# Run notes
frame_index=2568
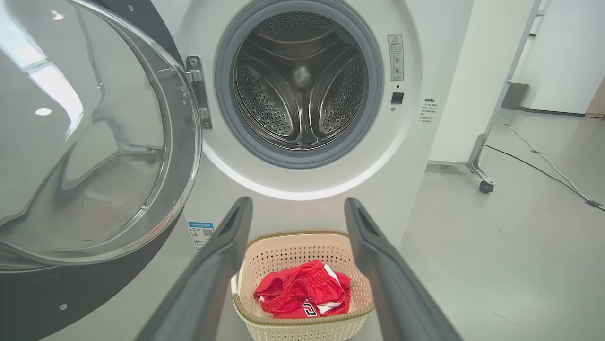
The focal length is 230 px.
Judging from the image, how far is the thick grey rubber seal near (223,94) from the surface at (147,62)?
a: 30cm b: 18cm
b
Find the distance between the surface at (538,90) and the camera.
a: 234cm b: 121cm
a
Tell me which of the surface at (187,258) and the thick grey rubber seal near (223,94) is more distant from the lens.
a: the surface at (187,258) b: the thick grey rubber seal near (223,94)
a
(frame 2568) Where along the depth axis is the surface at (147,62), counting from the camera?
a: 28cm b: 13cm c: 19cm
a
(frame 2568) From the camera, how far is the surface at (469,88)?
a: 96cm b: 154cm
a
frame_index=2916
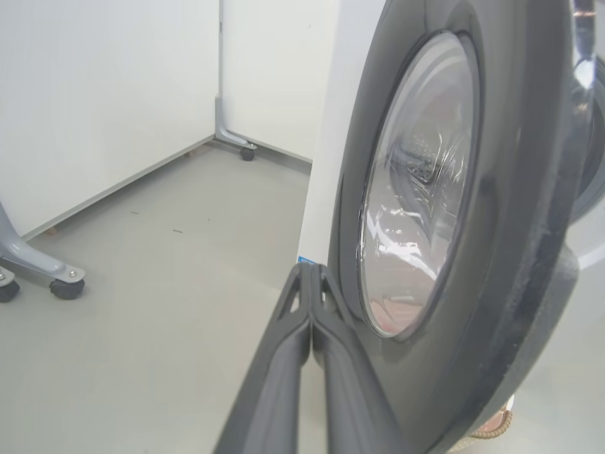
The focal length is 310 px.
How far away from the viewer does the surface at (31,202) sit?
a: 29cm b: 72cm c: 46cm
b
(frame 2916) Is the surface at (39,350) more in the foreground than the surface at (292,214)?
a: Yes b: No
a
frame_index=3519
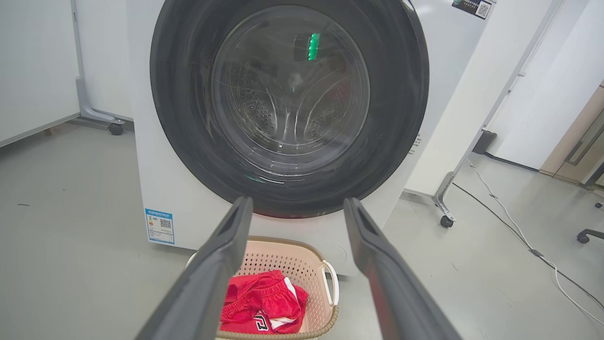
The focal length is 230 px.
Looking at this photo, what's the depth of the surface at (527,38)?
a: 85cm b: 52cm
a
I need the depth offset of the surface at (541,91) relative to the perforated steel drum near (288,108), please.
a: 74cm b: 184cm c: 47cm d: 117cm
b
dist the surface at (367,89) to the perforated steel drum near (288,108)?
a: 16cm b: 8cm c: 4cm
a
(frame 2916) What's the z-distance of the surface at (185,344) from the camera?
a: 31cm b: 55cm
b
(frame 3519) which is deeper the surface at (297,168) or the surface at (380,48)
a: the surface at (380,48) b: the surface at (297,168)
b
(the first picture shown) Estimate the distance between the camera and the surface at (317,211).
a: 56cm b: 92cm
a
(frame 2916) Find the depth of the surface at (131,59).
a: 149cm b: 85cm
b
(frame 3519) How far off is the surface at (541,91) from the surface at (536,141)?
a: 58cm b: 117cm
a
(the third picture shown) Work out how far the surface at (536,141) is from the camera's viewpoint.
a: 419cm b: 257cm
b
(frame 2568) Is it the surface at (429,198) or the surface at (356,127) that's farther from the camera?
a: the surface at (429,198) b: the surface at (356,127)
a
